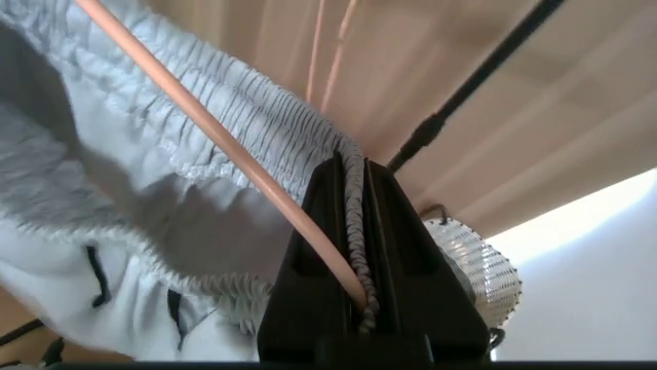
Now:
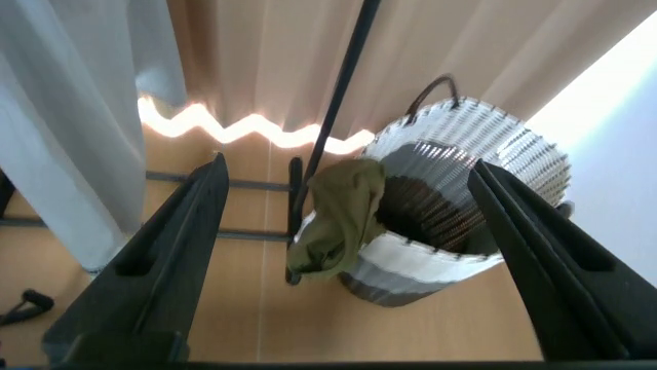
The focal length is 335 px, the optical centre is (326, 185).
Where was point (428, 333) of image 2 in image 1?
out of view
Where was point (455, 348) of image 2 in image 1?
out of view
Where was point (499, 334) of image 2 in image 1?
out of view
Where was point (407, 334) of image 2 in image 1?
out of view
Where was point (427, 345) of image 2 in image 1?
out of view
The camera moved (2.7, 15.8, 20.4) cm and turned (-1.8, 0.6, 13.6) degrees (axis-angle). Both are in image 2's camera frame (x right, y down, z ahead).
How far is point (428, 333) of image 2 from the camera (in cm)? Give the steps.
Same point in image 1: out of view, so can't triangulate
Depth by eye: about 89.2 cm
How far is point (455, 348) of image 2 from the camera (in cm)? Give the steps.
Same point in image 1: out of view, so can't triangulate
Depth by eye: about 89.4 cm
